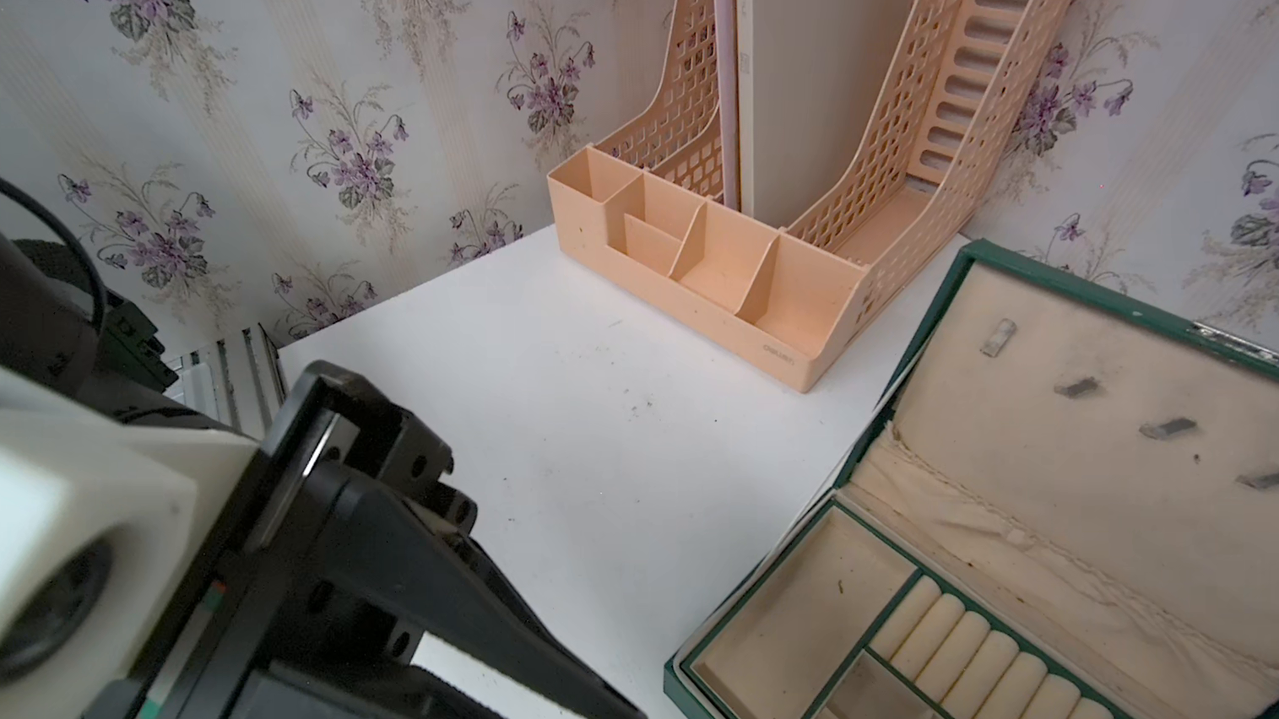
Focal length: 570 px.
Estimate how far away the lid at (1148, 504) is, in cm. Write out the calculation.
Physical size ~ 17.8 cm
Edge pixels: (1068, 651), (1239, 339)
Apparent size = sqrt((1239 - 1068)**2 + (651 - 339)**2) = 356 px
Distance = focal length * physical size / apparent size = 570 * 17.8 / 356 = 28.5 cm
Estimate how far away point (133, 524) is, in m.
0.067
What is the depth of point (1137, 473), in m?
0.294
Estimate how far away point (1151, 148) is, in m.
0.481
